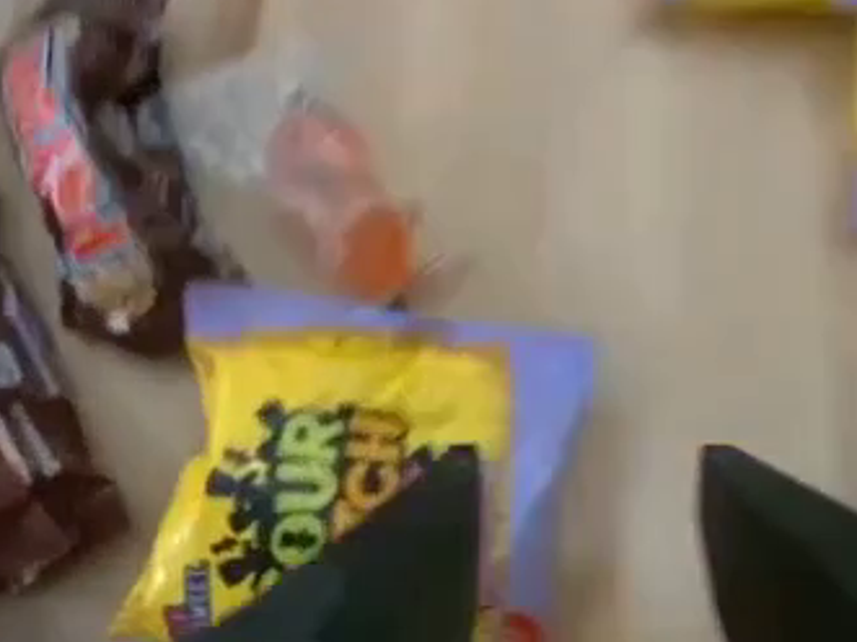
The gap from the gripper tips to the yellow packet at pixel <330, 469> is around 5.8cm.
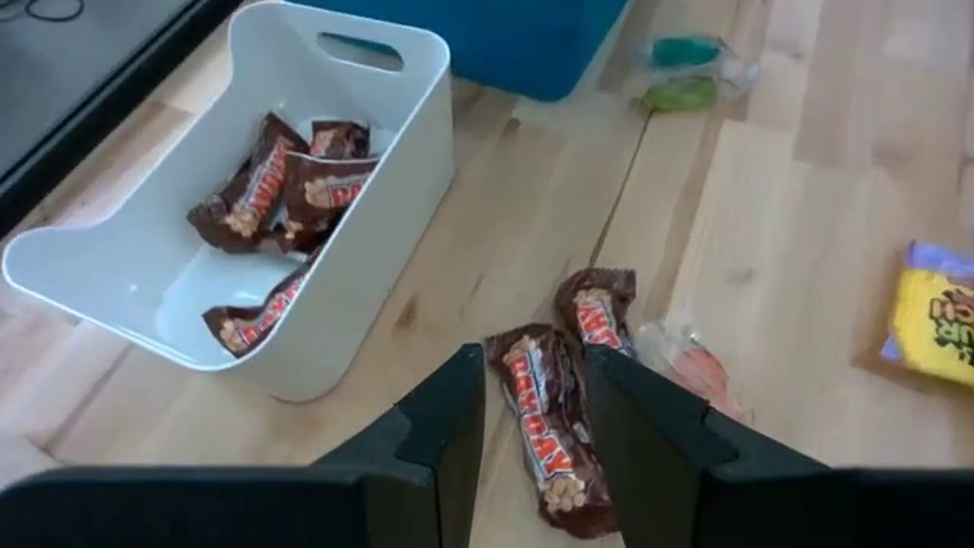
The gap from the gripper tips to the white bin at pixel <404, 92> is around 23.2cm.
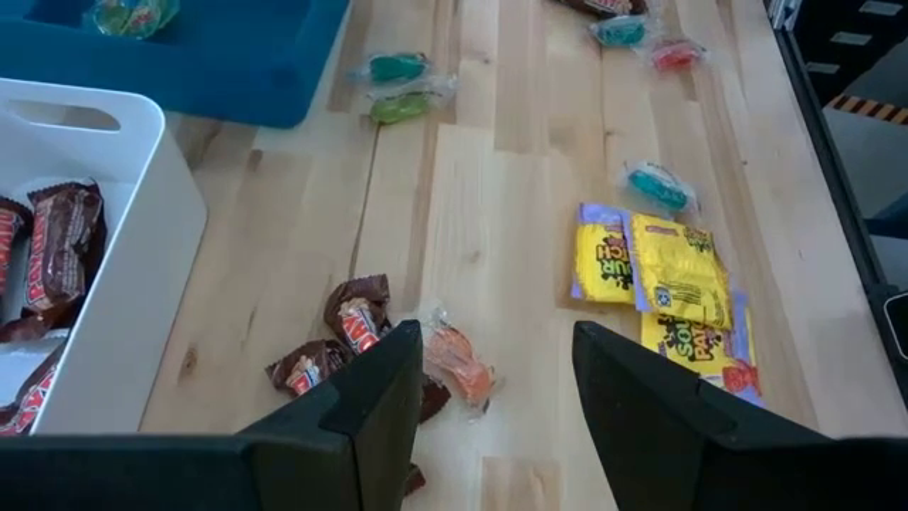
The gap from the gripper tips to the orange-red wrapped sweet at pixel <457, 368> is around 16.1cm.
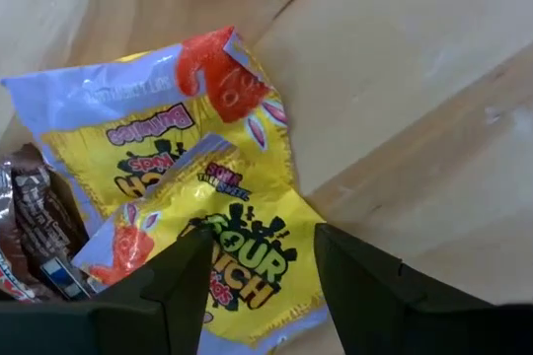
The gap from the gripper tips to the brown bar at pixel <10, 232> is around 8.8cm.
